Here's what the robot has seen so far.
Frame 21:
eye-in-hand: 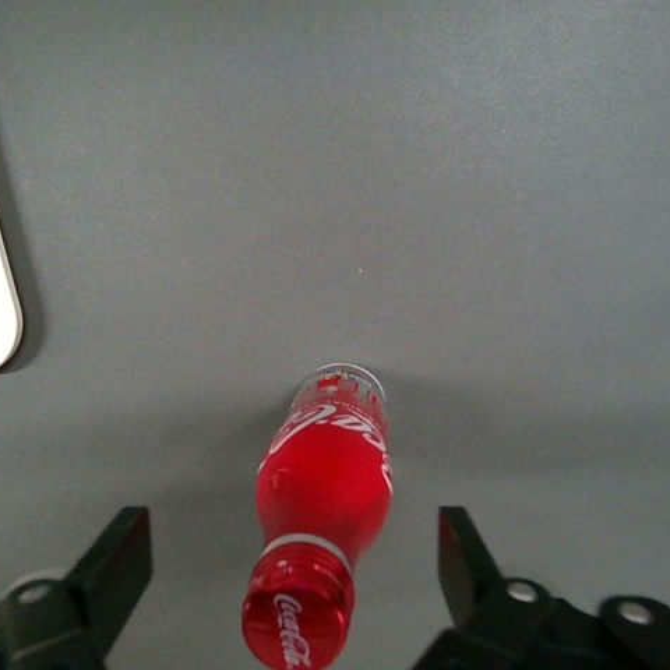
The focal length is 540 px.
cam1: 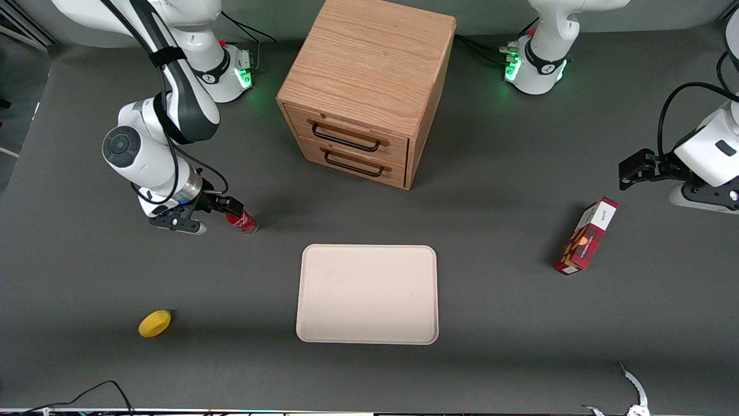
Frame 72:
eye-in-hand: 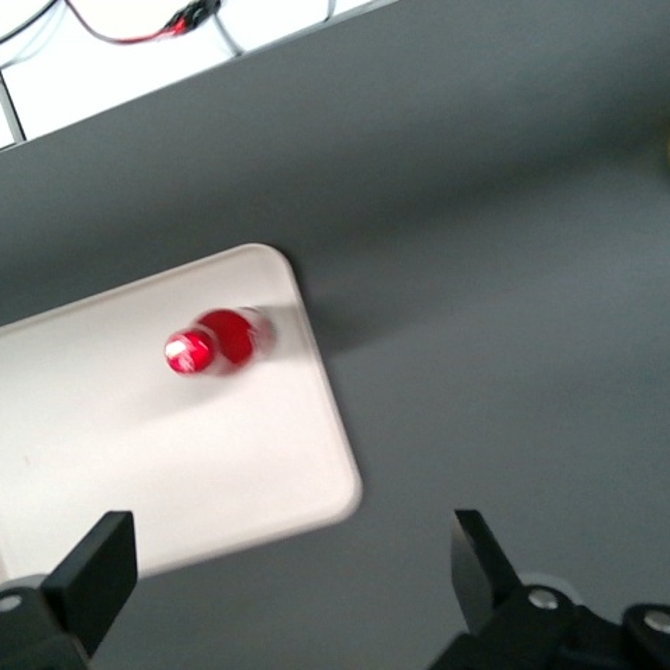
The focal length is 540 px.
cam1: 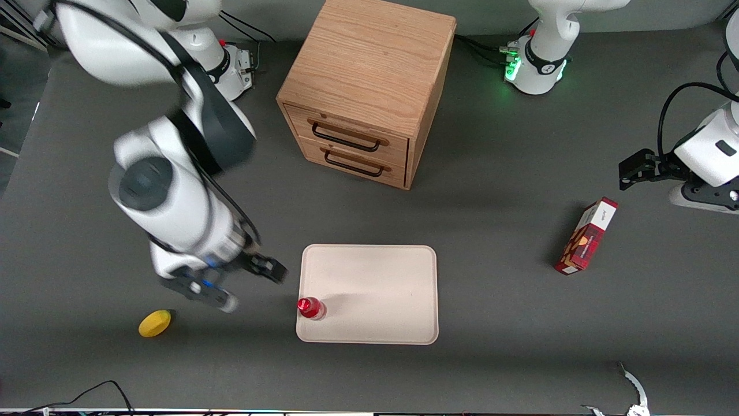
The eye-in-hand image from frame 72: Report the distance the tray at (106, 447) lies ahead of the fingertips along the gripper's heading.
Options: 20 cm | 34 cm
34 cm
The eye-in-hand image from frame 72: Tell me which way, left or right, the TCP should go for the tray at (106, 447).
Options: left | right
left
